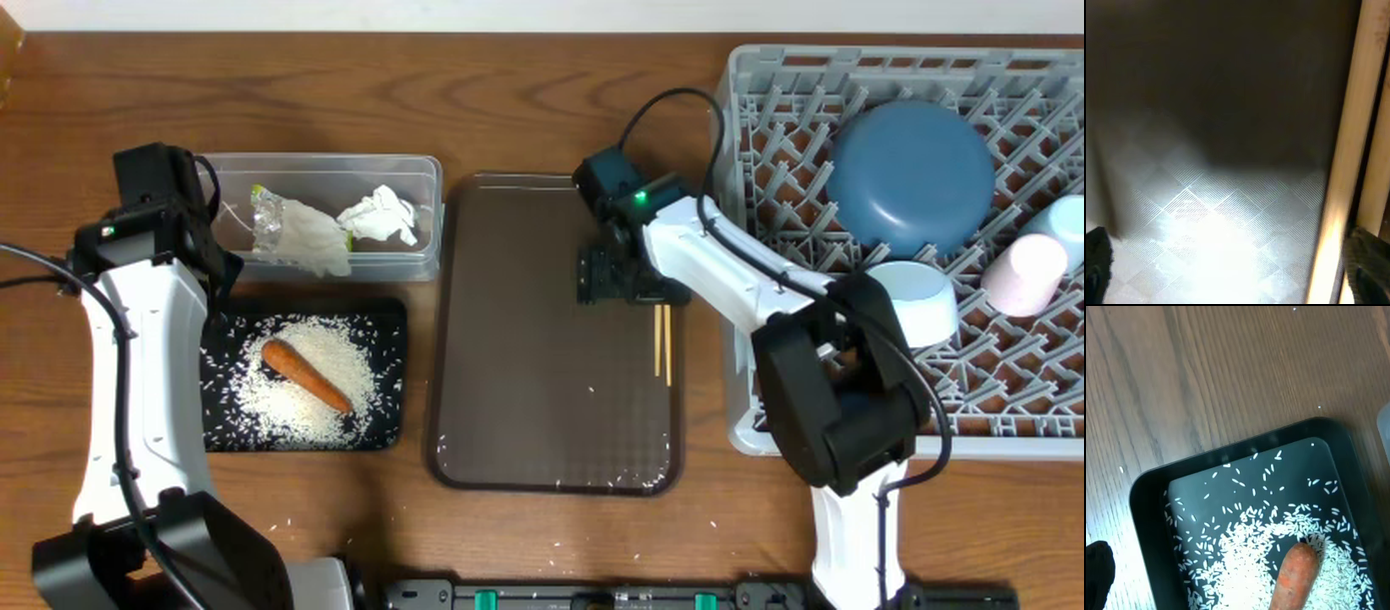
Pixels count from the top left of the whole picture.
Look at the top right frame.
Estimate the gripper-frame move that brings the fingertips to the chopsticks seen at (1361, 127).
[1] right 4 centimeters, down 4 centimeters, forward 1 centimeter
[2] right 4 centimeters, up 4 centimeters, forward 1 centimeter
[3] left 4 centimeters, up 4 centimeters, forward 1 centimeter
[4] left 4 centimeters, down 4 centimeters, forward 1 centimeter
[2] right 4 centimeters, up 4 centimeters, forward 1 centimeter

